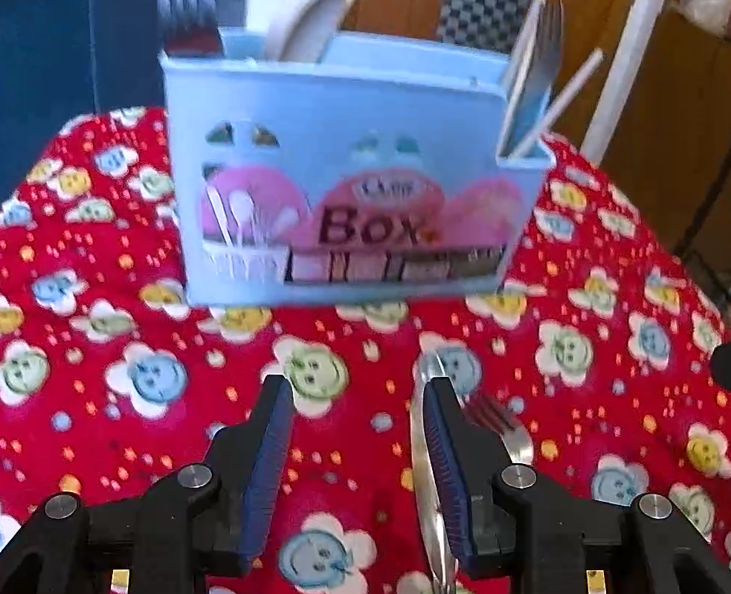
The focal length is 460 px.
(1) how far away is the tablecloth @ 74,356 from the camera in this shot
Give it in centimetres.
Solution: About 19 centimeters
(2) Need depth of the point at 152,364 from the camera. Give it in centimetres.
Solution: About 20 centimeters
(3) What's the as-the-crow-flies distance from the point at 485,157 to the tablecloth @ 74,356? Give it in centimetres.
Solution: About 22 centimeters
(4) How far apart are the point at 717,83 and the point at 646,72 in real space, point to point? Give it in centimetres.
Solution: About 35 centimeters
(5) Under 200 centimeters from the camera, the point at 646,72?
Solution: Yes
